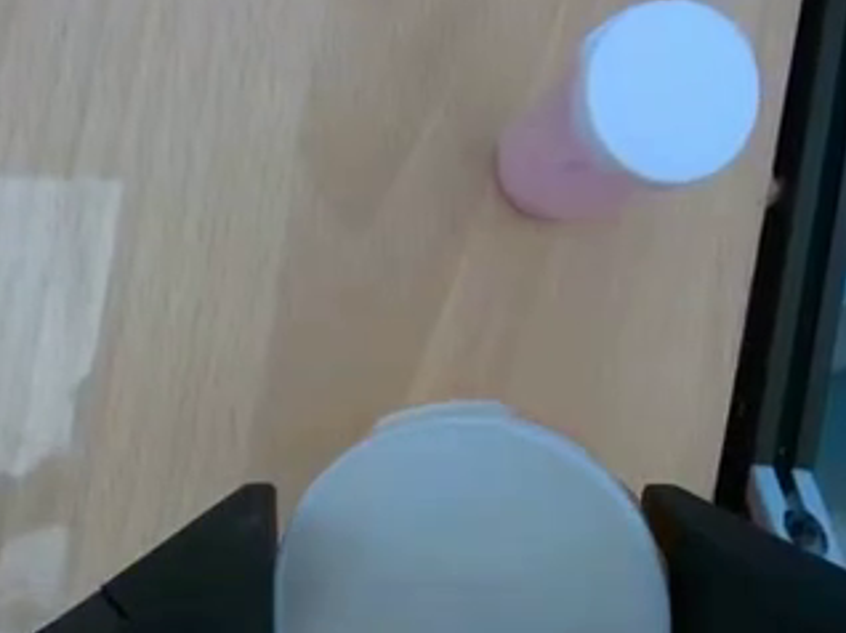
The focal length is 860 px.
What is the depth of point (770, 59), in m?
0.188
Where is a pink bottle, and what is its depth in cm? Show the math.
Location: (642, 123)
Edges: (593, 33), (652, 184)
Size in the image = √((652 - 593)² + (184 - 33)²) = 162 px
True size ≈ 2.3 cm
Depth = focal length · true size / size in the image = 860 · 2.3 / 162 = 12.2 cm
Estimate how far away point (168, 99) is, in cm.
17.6
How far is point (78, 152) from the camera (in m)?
0.174
